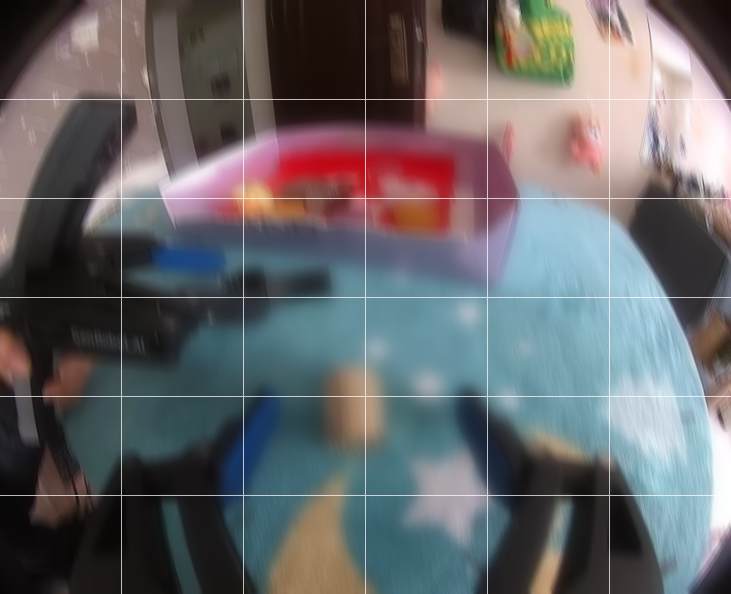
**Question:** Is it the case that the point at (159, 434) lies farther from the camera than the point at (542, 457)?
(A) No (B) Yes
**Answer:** B

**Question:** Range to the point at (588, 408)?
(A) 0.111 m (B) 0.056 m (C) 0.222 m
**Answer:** A

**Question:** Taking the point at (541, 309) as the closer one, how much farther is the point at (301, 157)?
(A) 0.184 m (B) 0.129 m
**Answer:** A

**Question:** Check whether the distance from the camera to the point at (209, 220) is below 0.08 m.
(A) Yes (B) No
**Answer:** B

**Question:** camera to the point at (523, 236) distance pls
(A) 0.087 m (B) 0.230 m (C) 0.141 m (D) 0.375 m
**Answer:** B

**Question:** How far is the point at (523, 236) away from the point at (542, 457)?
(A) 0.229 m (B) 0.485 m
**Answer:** A

